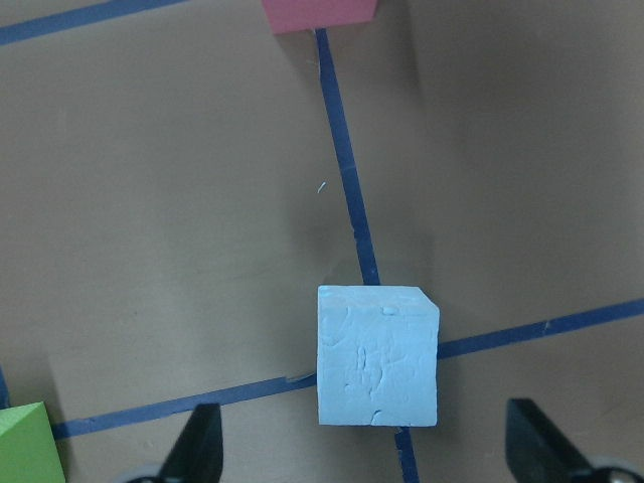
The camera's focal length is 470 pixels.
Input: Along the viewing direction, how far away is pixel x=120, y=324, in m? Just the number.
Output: 0.283
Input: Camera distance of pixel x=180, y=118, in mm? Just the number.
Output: 271
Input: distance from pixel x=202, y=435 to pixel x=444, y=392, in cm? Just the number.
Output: 20.0
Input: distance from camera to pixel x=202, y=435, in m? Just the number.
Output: 0.125
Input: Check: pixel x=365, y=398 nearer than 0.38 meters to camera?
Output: Yes.
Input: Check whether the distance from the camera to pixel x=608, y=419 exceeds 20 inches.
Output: No.
